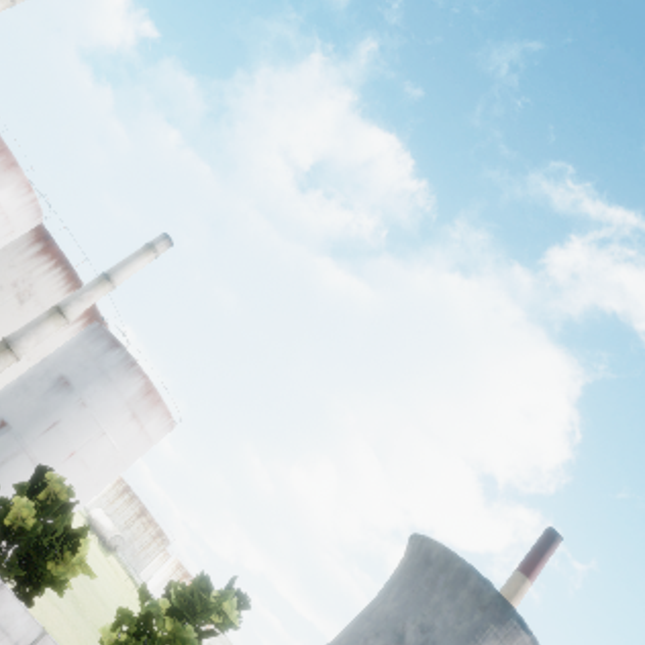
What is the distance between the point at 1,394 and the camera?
58304 millimetres

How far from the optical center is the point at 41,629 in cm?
2567

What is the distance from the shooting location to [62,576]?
89.9ft

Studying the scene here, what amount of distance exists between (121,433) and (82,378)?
5.98m

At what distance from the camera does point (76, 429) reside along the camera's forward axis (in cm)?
5701

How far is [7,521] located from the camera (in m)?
26.3

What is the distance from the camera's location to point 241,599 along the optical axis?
31.7m

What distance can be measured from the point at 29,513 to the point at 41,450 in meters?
31.4

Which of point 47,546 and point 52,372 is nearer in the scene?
point 47,546

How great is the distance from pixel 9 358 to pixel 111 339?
34.3ft

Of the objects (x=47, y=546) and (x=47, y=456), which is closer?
(x=47, y=546)

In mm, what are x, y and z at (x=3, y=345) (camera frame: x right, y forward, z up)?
(-25751, 51158, -1529)

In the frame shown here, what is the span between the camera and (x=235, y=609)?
31.2 m

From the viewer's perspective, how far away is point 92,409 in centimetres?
5773

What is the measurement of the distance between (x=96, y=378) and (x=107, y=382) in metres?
0.99

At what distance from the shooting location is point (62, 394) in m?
57.3

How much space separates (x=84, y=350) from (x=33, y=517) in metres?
34.1

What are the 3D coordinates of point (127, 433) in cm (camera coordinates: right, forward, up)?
(-1782, 5970, -932)

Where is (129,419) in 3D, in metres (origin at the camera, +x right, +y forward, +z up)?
(-17.61, 59.42, -8.06)

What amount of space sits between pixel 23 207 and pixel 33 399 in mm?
17562
